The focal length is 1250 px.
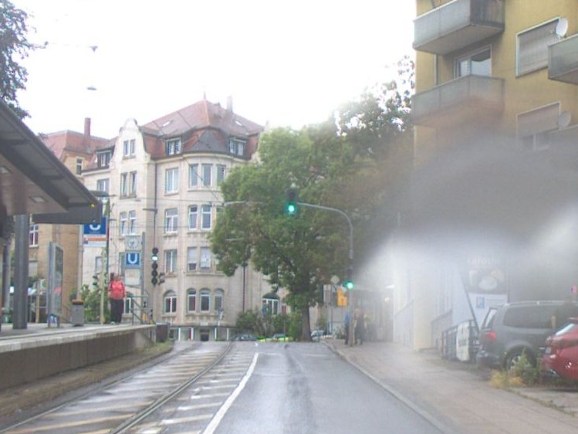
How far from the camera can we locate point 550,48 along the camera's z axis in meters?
43.0

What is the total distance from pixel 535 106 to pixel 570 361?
832 inches

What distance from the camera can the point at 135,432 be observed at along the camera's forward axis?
14.6m

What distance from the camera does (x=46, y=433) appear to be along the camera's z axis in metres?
14.6

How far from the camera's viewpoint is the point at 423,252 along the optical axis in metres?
47.5

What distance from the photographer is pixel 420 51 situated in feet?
164

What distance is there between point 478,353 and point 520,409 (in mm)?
13646

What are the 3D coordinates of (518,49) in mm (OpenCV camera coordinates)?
(8137, -5669, 44303)

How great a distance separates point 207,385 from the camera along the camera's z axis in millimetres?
23747

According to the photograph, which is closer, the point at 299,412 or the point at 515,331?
the point at 299,412

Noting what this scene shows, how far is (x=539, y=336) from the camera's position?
88.2 feet

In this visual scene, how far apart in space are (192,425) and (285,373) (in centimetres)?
1362

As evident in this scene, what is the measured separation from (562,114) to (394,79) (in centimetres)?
1942

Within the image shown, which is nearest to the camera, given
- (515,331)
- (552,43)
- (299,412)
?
(299,412)

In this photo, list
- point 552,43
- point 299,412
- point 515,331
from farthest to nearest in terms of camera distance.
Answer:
point 552,43 > point 515,331 > point 299,412

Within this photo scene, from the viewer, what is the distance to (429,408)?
62.6 feet

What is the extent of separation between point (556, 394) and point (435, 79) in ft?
92.8

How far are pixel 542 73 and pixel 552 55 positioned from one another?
111 inches

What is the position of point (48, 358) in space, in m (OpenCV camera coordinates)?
(-4.85, 2.73, 25.38)

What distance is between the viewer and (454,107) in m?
45.1

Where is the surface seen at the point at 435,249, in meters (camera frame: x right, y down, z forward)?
(5.62, 1.16, 47.41)
